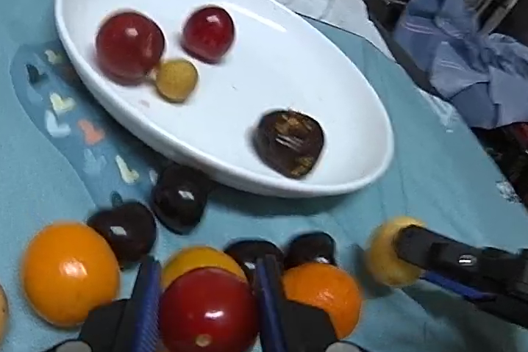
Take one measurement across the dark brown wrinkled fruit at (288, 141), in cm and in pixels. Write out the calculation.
Actual size ≈ 4.2 cm
Edge pixels: (257, 126), (318, 156)
Size in the image = √((318 − 257)² + (156 − 126)²) = 68 px
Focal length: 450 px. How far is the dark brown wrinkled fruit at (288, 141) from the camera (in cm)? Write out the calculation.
Depth = focal length × actual size ÷ size in the image = 450 × 4.2 ÷ 68 = 27.8 cm
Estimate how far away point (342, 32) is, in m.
0.457
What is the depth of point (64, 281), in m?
0.148
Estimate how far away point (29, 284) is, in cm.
14.8
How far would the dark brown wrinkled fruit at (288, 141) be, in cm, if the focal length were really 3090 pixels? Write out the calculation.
Depth = focal length × actual size ÷ size in the image = 3090 × 4.2 ÷ 68 = 190.9 cm
